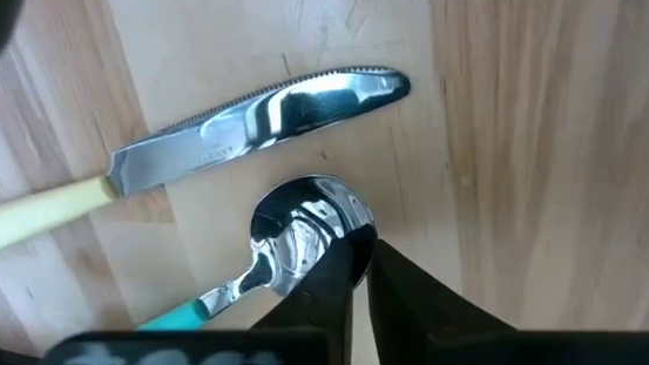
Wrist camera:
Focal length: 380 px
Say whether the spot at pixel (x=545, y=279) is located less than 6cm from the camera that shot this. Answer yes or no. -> no
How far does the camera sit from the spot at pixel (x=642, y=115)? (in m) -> 0.088
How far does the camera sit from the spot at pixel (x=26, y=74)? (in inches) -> 5.3
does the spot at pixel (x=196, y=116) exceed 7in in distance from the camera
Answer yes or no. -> no
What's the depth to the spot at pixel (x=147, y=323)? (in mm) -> 162
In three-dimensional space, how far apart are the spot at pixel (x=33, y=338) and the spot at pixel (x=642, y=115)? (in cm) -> 28.5
